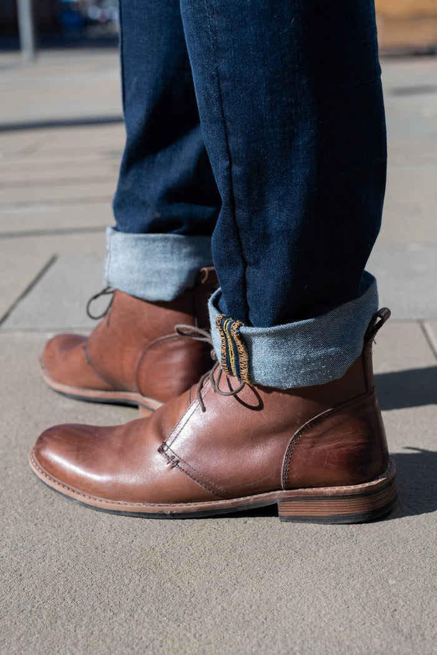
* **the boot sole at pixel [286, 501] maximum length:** 31 cm
